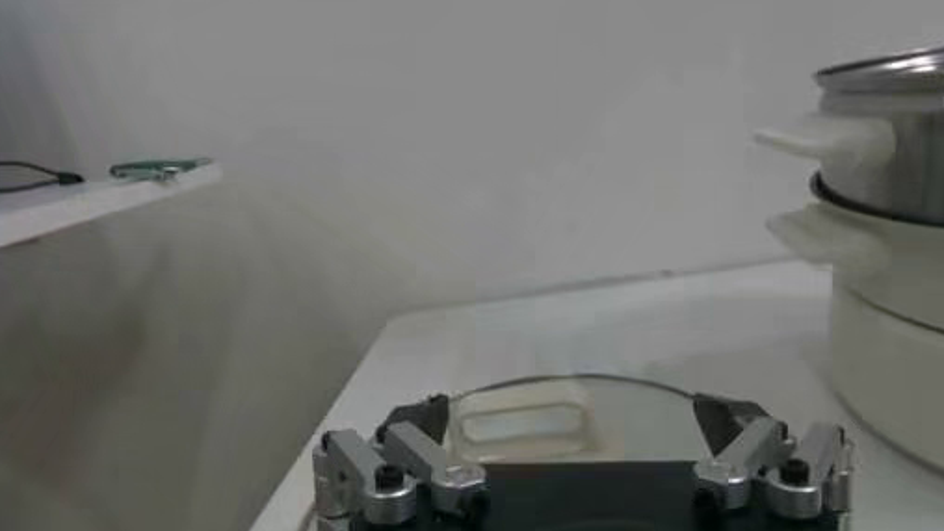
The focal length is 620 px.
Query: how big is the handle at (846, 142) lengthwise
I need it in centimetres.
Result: 7.5 cm.
